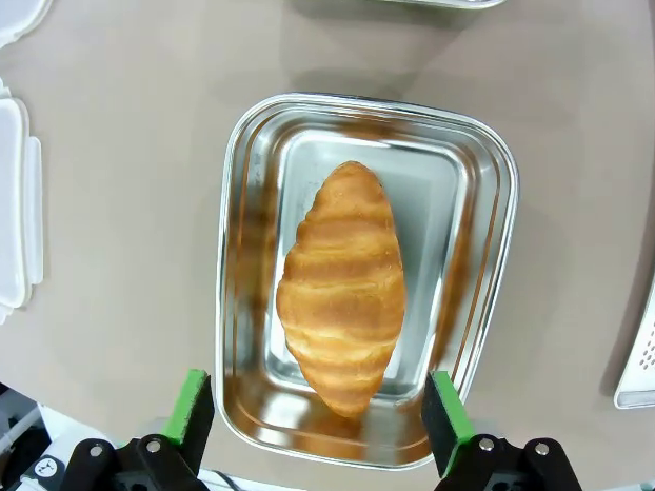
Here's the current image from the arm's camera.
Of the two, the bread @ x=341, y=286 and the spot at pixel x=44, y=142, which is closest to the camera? The bread @ x=341, y=286.
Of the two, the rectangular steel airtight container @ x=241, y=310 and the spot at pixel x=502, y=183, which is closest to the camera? The spot at pixel x=502, y=183.
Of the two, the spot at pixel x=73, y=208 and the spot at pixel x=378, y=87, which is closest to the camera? The spot at pixel x=378, y=87.
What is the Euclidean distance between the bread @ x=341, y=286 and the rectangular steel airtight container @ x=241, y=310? 5.7 cm.
